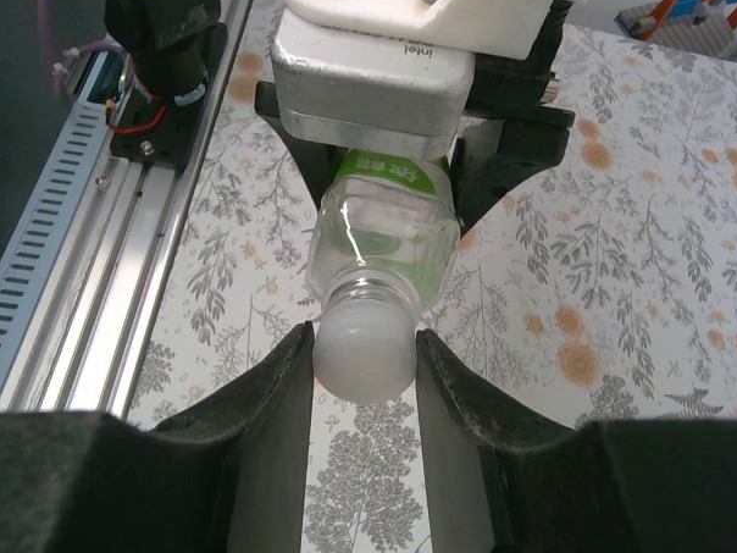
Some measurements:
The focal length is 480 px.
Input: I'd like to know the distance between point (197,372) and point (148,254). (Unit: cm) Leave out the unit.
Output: 11.7
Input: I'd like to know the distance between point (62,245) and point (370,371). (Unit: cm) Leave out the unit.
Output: 37.7
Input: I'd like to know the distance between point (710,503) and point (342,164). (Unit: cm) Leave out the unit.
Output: 18.5
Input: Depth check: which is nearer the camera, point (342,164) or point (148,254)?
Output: point (342,164)
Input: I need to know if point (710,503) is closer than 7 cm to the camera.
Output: yes
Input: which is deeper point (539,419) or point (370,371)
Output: point (370,371)
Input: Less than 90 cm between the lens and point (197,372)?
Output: yes
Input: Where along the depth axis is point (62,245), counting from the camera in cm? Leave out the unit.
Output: 41.1
